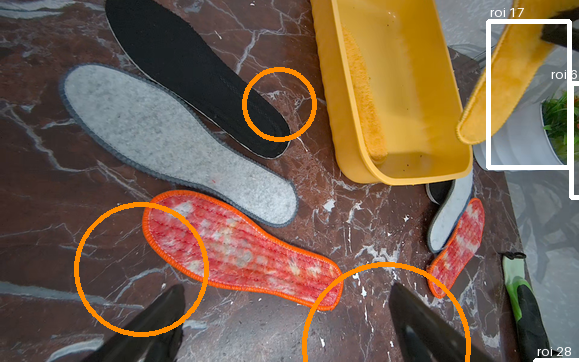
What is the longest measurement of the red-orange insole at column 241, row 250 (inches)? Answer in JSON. {"estimate_in": 9.4}
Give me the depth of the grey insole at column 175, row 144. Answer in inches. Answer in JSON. {"estimate_in": 8.3}
